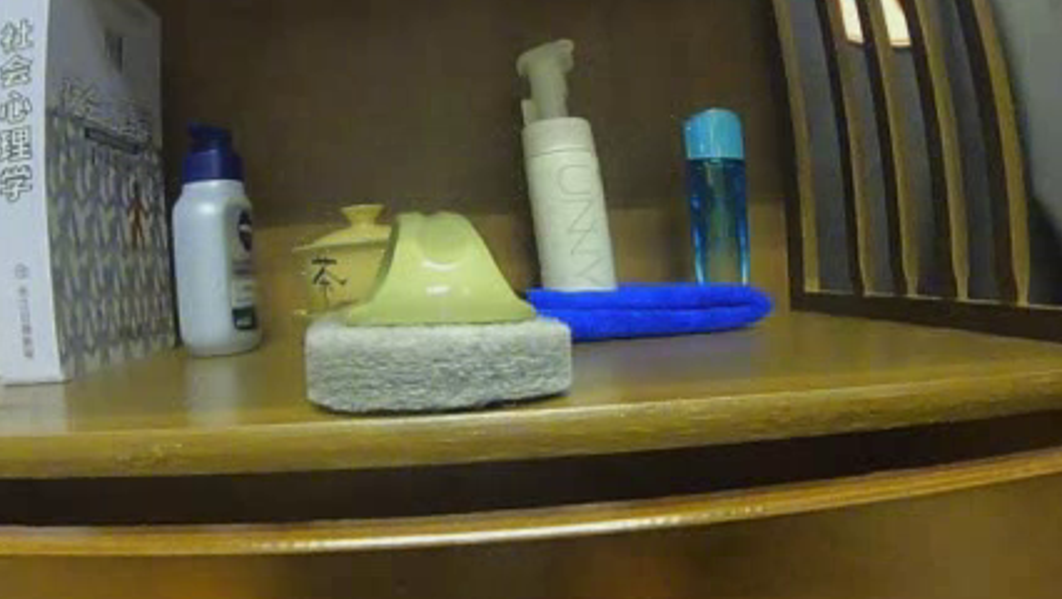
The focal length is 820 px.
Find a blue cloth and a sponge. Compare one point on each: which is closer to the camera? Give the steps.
Blue cloth: pixel (629, 310), depth ≈ 37.3 cm
Sponge: pixel (420, 368), depth ≈ 20.5 cm
Compare the depths: 20.5 < 37.3
Closer to the camera: sponge
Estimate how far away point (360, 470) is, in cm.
20.3
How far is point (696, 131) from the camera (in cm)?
42.5
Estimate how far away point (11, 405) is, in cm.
27.4
